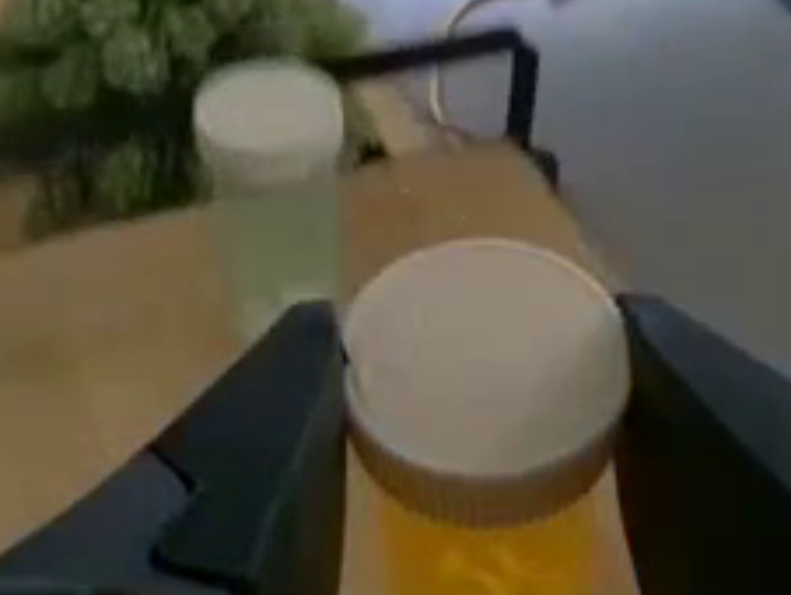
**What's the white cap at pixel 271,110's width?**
2.7 centimeters.

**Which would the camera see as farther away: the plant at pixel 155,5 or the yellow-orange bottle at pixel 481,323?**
The plant.

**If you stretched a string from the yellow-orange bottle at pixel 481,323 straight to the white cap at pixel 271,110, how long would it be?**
11.2 centimeters.

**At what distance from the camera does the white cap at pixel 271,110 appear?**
20.4 centimeters.

